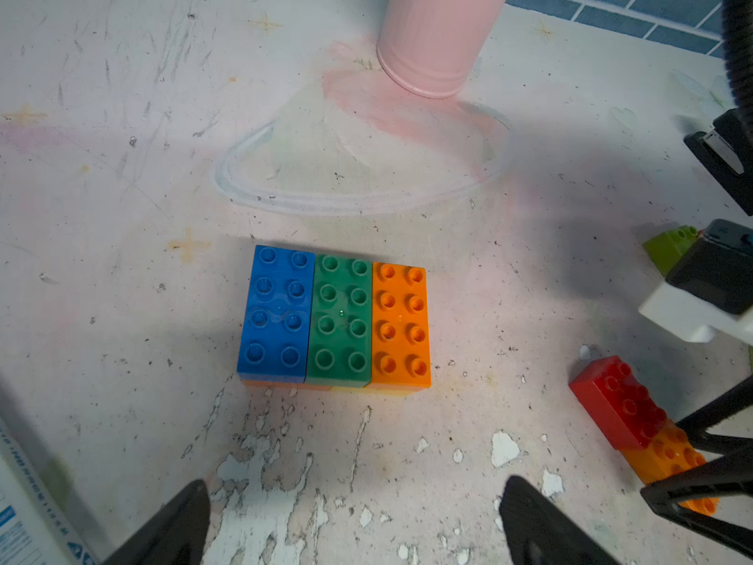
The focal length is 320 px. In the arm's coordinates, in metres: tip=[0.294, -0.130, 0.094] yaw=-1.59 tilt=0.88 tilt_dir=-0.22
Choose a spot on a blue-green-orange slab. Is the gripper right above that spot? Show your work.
Blue-green-orange slab: at (334, 318)
Where the gripper would land: (319, 463)
Offset right in the picture ~ 0.001 m
Offset up in the picture ~ 0.065 m
Picture right, in the arm's axes = (cos(yaw), sin(yaw)) = (cos(-1.59), sin(-1.59)) = (-0.019, -1.000)
Picture up, in the arm's axes = (-sin(yaw), cos(yaw)) = (1.000, -0.019)
Move = offset right * picture right + offset up * picture up = 0.001 * (-0.019, -1.000) + 0.065 * (1.000, -0.019) = (0.065, -0.002) m
Target = tip + move = (0.294, -0.130) + (0.065, -0.002) = (0.359, -0.132) m
Distance to move = sqrt(0.065**2 + (-0.002)**2) = 0.065 m
Lined up (within 0.02 m)? 0.065 >= 0.02, so no
